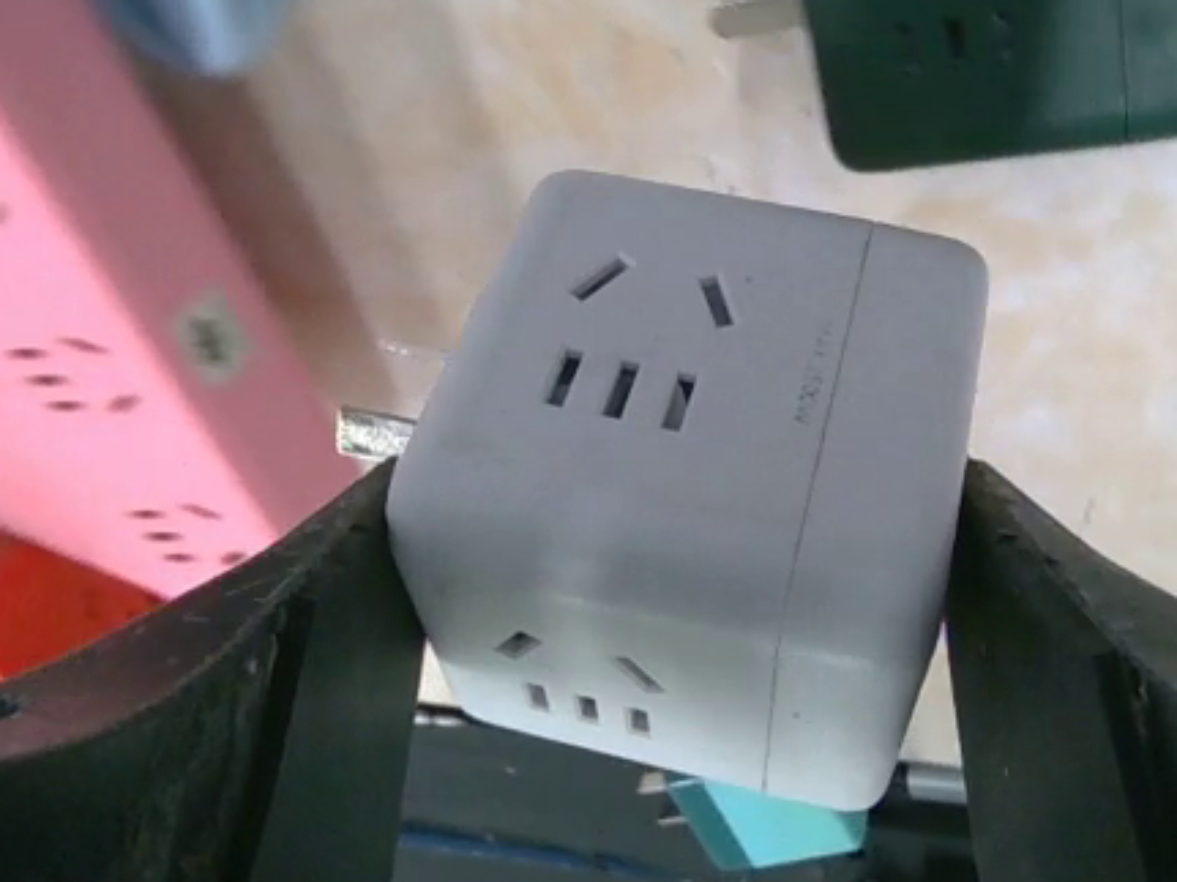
**Question:** If the pink power strip should be pushed toward the white cube plug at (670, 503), do the fingers go on its left or right side in the camera image?
A: left B: right
**Answer:** A

**Question:** If you number the objects in this photo along a horizontal line so that the pink power strip gets a smaller number than the white cube plug, do you start counting from the right or left?
A: right B: left
**Answer:** B

**Question:** Reading the photo as a north-up map, which of the pink power strip or the white cube plug would you reach first when walking in from its northern edge?
A: the white cube plug B: the pink power strip
**Answer:** B

**Question:** Would the camera flash's light be weaker by the time it reached the pink power strip than at the white cube plug?
A: yes B: no
**Answer:** A

**Question:** Subtracting the camera distance of the white cube plug from that of the pink power strip, is the result positive or negative?
A: positive B: negative
**Answer:** A

